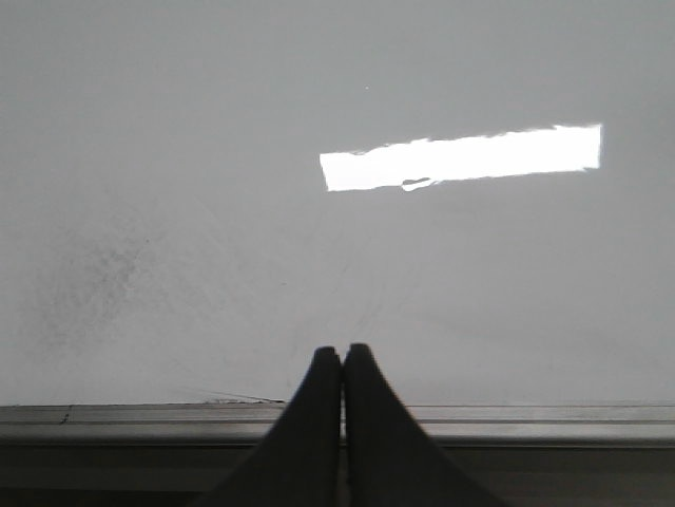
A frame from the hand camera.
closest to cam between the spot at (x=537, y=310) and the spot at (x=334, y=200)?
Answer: The spot at (x=537, y=310) is the nearer one.
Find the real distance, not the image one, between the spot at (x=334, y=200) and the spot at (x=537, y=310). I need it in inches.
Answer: Just about 5.3 inches.
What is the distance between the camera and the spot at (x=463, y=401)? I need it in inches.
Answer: I'd say 10.8 inches.
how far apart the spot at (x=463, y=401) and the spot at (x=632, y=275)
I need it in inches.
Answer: Around 4.4 inches.
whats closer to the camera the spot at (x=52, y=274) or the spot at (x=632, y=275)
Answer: Should be the spot at (x=632, y=275).
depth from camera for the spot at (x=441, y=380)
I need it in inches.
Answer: The depth is 11.0 inches.
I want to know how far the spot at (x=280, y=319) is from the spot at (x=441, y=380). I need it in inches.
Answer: Straight line: 3.9 inches.
